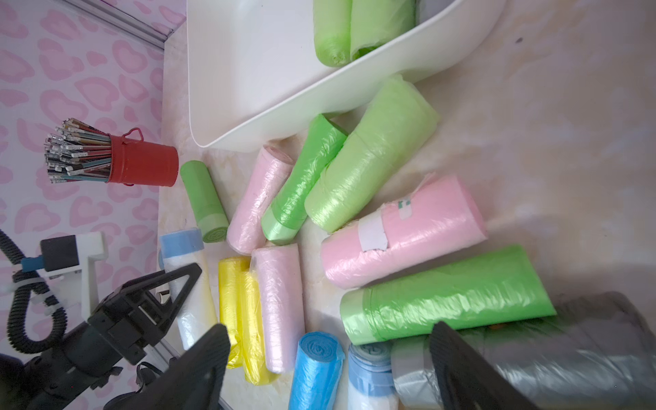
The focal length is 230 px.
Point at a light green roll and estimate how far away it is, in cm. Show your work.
Pixel: (285, 215)
Edge pixels: (272, 242), (332, 123)
Size in the image = √((332 - 272)² + (242 - 123)²) = 133 px
Real size ≈ 14.6 cm
Distance = focal length × real size / size in the image = 230 × 14.6 / 133 = 25.2 cm
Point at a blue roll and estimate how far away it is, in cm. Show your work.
Pixel: (319, 356)
Edge pixels: (295, 369), (340, 376)
Size in the image = √((340 - 295)² + (376 - 369)²) = 46 px
Real size ≈ 4.8 cm
Distance = focal length × real size / size in the image = 230 × 4.8 / 46 = 24.0 cm
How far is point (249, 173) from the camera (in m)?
0.368
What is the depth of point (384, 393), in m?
0.190
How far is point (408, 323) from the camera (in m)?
0.177
